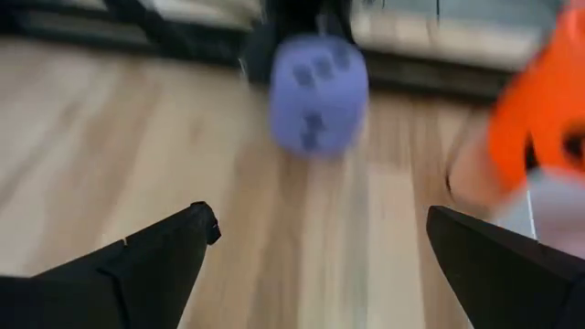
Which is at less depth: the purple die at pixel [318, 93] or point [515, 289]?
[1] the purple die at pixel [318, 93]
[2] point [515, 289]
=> 2
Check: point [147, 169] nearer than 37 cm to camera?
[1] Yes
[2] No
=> 1
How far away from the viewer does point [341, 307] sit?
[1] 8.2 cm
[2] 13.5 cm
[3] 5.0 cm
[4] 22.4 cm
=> 4
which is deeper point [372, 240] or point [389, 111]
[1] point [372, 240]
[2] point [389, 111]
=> 2
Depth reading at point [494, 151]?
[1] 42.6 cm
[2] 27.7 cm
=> 2
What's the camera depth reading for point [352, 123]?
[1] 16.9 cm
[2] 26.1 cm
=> 2
